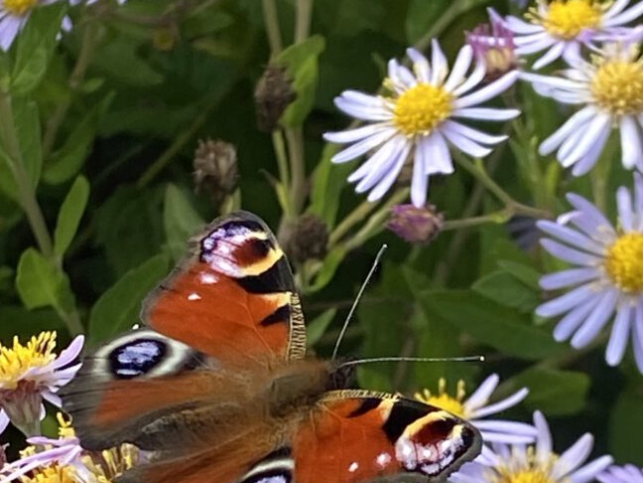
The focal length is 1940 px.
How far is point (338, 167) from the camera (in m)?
0.371
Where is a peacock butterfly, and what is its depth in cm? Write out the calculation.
Position in the image: (247, 398)
Edges: (103, 346), (454, 468)
Apparent size = √((454 − 103)² + (468 − 346)²) = 372 px
Physical size ≈ 5.1 cm
Distance from the camera = focal length × physical size / apparent size = 1940 × 5.1 / 372 = 26.6 cm
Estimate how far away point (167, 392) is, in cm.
27.2
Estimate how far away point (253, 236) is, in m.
0.286
